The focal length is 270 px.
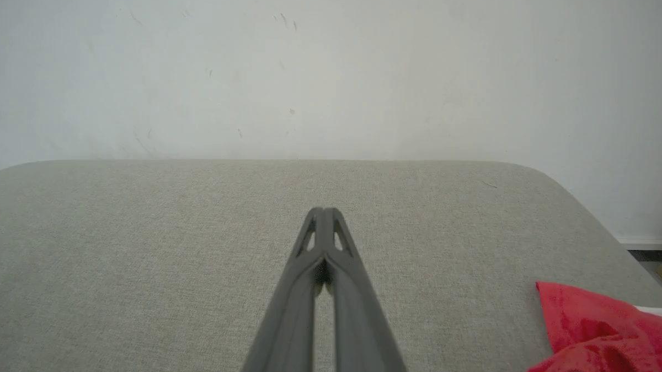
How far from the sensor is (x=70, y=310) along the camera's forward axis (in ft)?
0.743

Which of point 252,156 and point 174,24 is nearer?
point 174,24

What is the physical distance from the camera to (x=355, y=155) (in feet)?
1.944

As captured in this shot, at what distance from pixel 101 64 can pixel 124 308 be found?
1.803 feet

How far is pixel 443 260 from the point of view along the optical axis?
0.867 ft

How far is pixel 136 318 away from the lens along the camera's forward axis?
8.65 inches

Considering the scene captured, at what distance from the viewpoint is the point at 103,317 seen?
0.221 metres

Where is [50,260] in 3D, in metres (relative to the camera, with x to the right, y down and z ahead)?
(-0.297, 0.079, 0.270)

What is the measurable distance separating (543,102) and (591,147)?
6.19 inches

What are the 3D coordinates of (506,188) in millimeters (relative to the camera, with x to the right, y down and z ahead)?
(243, 3, 376)

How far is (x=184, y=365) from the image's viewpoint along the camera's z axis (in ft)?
0.636

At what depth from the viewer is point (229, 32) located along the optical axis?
0.468 metres

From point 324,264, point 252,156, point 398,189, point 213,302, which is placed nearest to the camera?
point 324,264

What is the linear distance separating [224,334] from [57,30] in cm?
68.5

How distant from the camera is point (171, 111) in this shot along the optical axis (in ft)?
1.890

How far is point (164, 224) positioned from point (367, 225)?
0.235 m

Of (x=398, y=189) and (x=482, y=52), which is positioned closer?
(x=398, y=189)

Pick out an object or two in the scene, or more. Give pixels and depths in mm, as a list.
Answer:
- garment (596, 330): 190 mm
